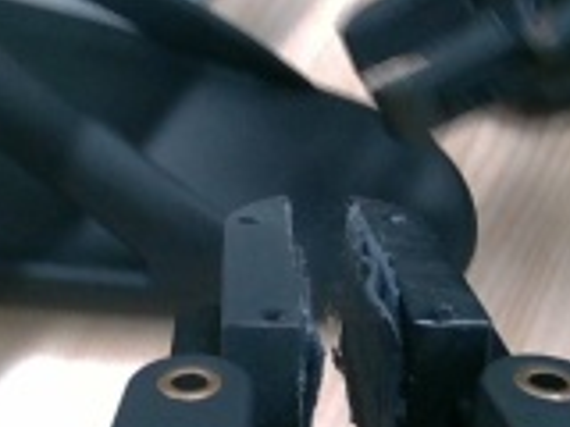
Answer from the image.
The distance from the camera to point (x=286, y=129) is 289 millimeters.
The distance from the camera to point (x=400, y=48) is 249 millimeters.
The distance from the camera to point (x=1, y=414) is 233 millimeters.
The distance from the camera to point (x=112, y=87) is 268 millimeters.
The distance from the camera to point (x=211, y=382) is 73 millimeters.
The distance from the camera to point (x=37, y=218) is 237 millimeters.
